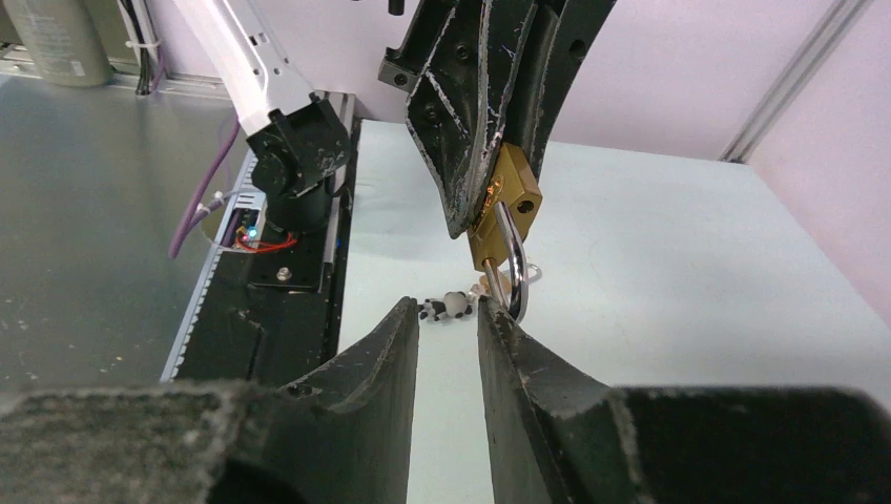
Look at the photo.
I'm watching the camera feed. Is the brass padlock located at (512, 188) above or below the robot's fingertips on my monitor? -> In the image, the brass padlock located at (512, 188) is above the robot's fingertips.
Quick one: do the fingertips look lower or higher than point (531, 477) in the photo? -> The fingertips are higher in the photo.
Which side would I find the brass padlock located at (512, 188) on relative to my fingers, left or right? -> Right for the brass padlock located at (512, 188).
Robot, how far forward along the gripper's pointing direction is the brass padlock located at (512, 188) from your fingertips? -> About 2.7 centimeters.
